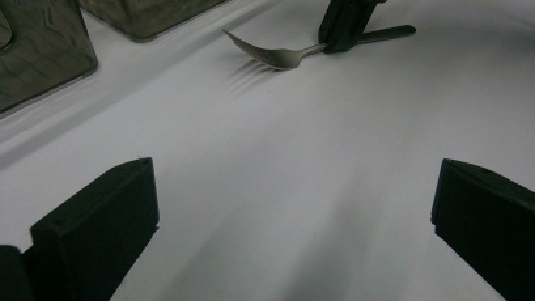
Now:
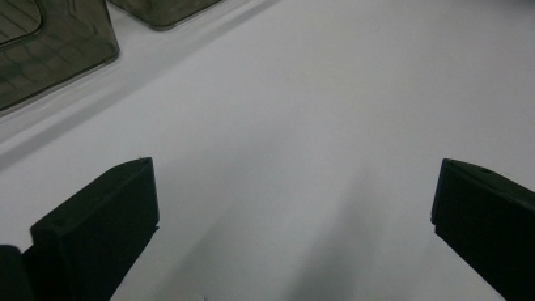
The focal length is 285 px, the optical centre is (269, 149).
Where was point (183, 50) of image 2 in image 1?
[165, 61]
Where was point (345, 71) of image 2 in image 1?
[327, 80]
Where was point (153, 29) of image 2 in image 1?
[134, 41]
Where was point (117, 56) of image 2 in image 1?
[95, 69]
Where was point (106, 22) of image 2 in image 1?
[83, 35]
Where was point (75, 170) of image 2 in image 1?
[50, 186]
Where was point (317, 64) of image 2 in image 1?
[298, 74]
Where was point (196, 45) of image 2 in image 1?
[178, 56]
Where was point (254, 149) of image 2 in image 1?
[235, 161]
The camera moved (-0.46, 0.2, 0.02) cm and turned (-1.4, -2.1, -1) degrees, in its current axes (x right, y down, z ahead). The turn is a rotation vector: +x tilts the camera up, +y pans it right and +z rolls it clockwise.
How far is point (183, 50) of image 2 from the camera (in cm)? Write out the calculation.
In image 1: (165, 61)
Lens distortion: small
With the camera's turn undone = (165, 61) rotated by (1.4, 2.1, 1) degrees = (178, 53)
Parallax in x = 178 − 183 = -5 px, too small to triangulate
Depth ≈ 19.6 cm
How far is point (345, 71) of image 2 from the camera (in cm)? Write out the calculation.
In image 1: (327, 80)
Lens distortion: small
With the camera's turn undone = (327, 80) rotated by (1.4, 2.1, 1) degrees = (340, 73)
Parallax in x = 340 − 345 = -5 px, too small to triangulate
Depth ≈ 20.5 cm
